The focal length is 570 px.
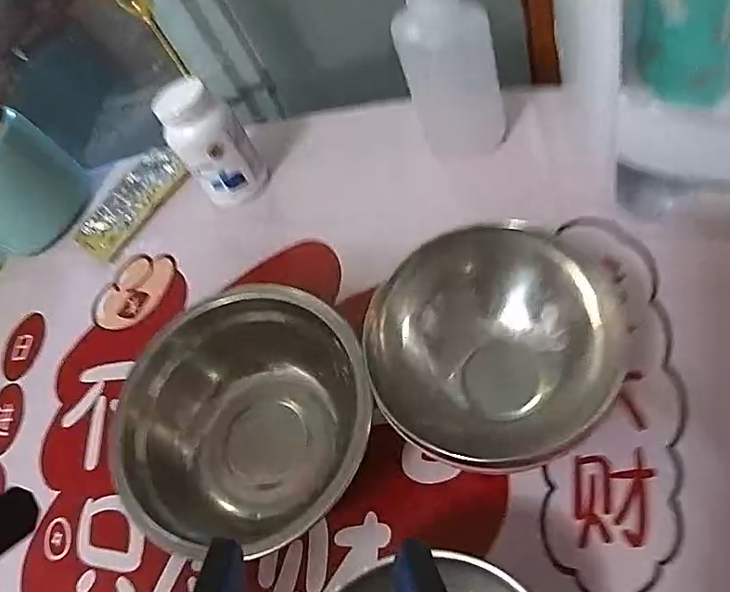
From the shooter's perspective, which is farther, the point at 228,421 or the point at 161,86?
the point at 161,86

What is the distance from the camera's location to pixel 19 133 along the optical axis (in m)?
0.421

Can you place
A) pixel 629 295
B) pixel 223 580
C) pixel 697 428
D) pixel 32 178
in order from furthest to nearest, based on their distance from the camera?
pixel 32 178
pixel 629 295
pixel 697 428
pixel 223 580

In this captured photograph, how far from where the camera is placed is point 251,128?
48.2 centimetres

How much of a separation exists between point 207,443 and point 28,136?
33.3cm

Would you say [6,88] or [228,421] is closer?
[228,421]

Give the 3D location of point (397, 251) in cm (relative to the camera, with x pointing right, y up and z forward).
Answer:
(2.1, 2.9, 36.7)

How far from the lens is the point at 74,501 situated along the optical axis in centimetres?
33.3

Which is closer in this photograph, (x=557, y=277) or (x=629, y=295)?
(x=557, y=277)

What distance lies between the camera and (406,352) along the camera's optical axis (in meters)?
0.270

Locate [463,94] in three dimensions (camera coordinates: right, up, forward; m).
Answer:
(0.065, 0.134, 0.352)

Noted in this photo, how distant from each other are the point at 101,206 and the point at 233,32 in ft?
0.642

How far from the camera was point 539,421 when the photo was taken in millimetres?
241

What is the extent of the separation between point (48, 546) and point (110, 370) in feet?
0.449

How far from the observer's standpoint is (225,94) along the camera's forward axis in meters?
0.503

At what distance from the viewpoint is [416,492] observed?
28.2cm

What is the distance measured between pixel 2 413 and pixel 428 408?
0.362m

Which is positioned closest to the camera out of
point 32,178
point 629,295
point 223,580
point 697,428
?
point 223,580

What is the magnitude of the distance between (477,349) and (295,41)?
12.82 inches

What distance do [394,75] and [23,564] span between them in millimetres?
497

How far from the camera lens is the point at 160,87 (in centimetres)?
49.2

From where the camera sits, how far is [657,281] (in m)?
0.308

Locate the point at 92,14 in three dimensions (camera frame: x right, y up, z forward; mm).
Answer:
(-225, 259, 411)
